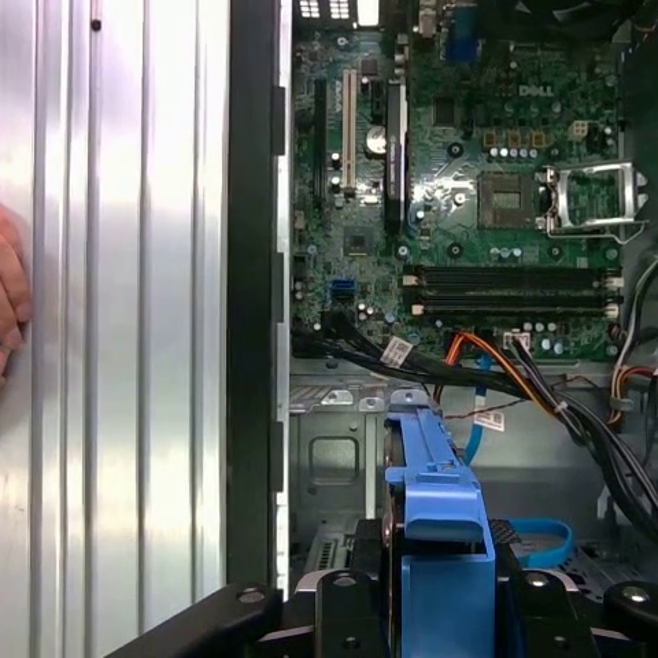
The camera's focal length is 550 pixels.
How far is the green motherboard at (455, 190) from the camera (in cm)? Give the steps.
Physical size ~ 20.6 cm
Edge pixels: (450, 338), (461, 63)
Size in the image = sqrt((461 - 450)**2 + (338 - 63)**2) = 275 px
Distance from the camera = focal length * physical size / size in the image = 550 * 20.6 / 275 = 41.2 cm
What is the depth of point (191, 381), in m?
0.411
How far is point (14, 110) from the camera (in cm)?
40.9
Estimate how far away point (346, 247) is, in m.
0.397
